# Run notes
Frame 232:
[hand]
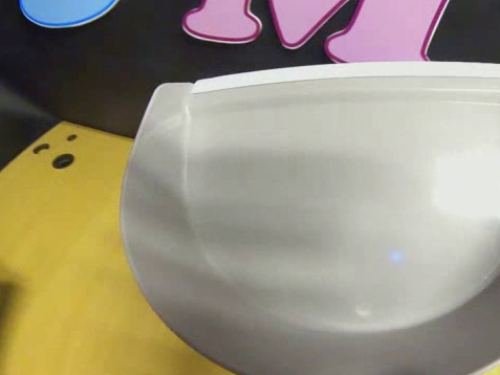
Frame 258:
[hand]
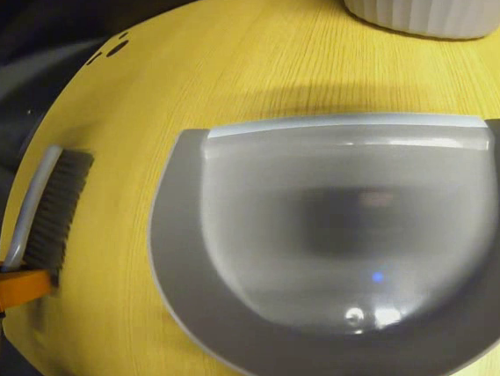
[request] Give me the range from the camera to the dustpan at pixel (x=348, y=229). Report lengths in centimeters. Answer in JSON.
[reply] {"answer_cm": 14}
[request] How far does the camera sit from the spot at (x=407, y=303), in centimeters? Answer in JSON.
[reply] {"answer_cm": 12}
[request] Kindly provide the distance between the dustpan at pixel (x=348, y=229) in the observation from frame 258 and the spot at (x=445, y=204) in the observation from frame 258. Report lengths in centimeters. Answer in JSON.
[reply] {"answer_cm": 6}
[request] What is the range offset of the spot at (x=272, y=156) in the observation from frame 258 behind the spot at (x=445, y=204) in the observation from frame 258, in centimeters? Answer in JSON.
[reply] {"answer_cm": 5}
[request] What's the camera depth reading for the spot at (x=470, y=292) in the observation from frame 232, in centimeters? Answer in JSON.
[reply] {"answer_cm": 11}
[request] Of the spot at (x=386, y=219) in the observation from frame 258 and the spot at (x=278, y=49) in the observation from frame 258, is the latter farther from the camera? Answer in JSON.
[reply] {"answer": true}
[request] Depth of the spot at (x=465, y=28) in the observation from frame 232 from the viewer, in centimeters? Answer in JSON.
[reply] {"answer_cm": 33}
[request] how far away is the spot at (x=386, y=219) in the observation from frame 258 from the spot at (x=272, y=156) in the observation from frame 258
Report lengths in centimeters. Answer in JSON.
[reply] {"answer_cm": 8}
